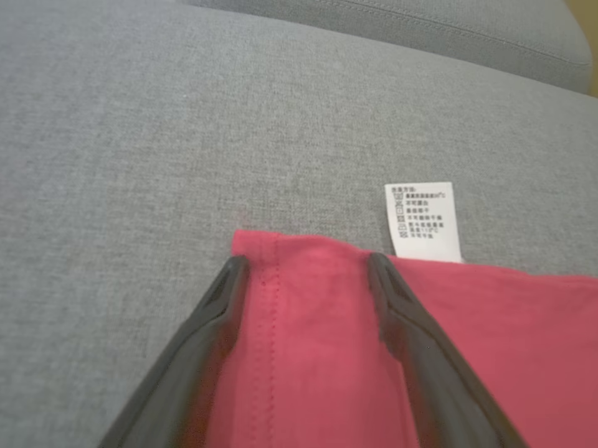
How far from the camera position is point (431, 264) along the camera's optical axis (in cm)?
11.2

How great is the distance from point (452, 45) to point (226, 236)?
375 mm

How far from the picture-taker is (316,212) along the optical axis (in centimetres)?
11.8

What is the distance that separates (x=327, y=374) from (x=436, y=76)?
19.2 centimetres

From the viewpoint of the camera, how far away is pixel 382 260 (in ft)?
0.323

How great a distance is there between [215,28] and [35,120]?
107mm

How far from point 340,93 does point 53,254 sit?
14.3 centimetres

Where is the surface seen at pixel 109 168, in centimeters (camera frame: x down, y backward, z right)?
(-2.0, -11.3, -7.0)

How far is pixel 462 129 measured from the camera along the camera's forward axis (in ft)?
0.537

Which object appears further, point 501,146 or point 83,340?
point 501,146

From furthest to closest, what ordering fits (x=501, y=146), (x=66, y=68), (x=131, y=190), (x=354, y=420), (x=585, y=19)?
1. (x=585, y=19)
2. (x=501, y=146)
3. (x=66, y=68)
4. (x=131, y=190)
5. (x=354, y=420)

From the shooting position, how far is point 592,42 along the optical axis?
0.446 meters

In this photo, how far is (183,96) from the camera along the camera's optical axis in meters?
0.138

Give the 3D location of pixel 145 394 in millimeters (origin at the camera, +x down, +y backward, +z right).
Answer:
(33, -57, -30)

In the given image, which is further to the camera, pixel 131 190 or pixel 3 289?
pixel 131 190

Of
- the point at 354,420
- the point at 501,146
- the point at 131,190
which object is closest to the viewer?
the point at 354,420

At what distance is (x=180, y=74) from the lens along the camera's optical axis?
0.146m

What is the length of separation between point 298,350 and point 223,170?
0.073 metres

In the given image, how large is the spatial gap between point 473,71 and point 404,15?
169mm

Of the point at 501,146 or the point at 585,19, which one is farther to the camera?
the point at 585,19

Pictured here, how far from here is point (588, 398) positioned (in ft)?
0.302

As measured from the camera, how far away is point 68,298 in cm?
8.8

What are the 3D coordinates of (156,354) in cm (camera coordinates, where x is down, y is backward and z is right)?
(3.7, -8.5, -4.0)
